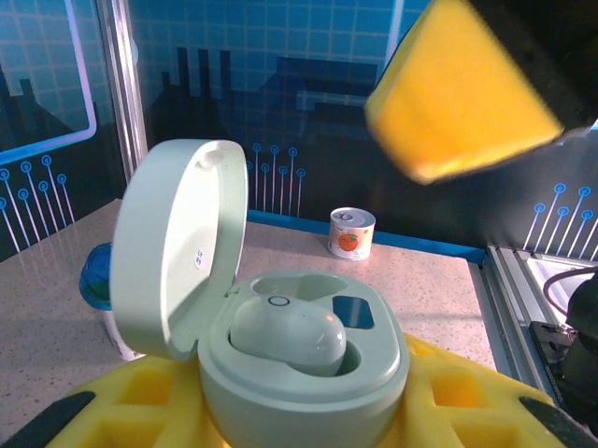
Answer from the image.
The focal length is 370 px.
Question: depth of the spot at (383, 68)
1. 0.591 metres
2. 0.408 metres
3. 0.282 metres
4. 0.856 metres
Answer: 1

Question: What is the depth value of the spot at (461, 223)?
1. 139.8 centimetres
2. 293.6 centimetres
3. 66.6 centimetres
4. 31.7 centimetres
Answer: 3

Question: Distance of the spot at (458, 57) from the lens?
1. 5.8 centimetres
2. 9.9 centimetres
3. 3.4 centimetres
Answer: 2

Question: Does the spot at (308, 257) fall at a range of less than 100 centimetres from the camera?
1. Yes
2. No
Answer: 1

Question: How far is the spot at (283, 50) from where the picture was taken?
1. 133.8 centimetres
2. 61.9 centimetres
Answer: 2

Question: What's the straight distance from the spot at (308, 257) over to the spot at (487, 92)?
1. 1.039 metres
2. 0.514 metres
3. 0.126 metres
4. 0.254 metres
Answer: 2

